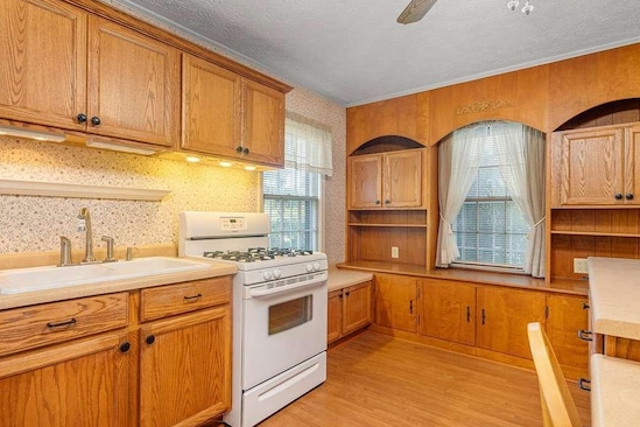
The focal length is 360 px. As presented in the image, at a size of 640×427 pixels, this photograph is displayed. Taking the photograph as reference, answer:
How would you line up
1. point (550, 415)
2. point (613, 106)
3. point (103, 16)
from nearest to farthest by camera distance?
1. point (550, 415)
2. point (103, 16)
3. point (613, 106)

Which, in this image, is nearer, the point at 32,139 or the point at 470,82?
the point at 32,139

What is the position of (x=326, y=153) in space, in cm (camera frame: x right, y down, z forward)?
(7, -64, 374)

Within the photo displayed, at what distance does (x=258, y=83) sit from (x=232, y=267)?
4.54 ft

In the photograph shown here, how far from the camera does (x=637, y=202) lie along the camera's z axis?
102 inches

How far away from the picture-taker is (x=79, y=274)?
1.82 m

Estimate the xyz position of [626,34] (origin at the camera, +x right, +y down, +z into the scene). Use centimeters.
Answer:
(215, -126, 255)

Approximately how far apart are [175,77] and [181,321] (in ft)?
4.54

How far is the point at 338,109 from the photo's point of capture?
13.3 ft

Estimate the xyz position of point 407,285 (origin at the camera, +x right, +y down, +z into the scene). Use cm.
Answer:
(83, 68, 344)

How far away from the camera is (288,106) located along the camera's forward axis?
3349 mm

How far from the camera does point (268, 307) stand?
212 cm

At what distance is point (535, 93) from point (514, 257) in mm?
1463

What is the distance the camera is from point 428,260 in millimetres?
3592

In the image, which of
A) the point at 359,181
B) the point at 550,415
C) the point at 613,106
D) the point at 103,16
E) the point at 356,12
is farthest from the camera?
the point at 359,181

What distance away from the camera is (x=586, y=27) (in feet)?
8.02

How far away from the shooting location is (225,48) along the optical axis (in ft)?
8.86

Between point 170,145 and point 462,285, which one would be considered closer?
point 170,145

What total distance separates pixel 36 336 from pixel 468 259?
11.5 ft

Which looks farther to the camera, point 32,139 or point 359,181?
point 359,181

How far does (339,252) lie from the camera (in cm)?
409

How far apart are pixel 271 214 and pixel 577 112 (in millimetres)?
2632

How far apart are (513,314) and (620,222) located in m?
1.10
